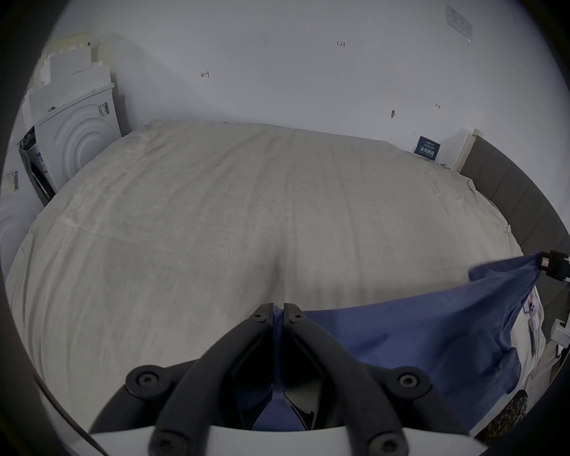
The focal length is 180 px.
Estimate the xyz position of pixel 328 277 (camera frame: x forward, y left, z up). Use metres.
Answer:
(0.266, -0.065, -0.074)

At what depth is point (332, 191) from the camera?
415mm

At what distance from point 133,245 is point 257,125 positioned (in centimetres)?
74.4

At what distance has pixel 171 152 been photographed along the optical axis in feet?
1.623

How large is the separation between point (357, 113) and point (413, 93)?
1.141ft

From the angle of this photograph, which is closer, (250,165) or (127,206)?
(127,206)

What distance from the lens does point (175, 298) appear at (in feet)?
0.698

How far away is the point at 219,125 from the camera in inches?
28.78

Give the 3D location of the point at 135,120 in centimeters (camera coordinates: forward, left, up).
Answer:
(78.0, 95.2, 69.1)

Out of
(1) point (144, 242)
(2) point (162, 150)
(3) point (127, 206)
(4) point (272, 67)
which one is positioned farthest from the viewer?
(4) point (272, 67)

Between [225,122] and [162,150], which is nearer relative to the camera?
[162,150]

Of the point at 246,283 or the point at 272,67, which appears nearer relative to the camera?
the point at 246,283

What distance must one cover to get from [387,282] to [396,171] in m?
0.486

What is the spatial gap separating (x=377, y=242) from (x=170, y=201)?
0.427 metres

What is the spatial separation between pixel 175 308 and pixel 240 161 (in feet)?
1.305

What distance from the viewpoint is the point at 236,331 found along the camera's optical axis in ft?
0.252

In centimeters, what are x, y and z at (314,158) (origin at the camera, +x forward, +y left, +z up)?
(53.9, -9.3, 21.6)

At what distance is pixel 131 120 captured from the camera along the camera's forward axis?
2.538ft

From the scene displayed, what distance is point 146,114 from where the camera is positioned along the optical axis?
30.16 inches

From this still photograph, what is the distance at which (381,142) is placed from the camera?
81.4 centimetres

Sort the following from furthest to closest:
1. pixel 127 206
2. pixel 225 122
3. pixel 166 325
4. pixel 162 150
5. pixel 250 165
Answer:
pixel 225 122, pixel 162 150, pixel 250 165, pixel 127 206, pixel 166 325

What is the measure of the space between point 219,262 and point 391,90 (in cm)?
103.5

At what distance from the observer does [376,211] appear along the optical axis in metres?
0.388
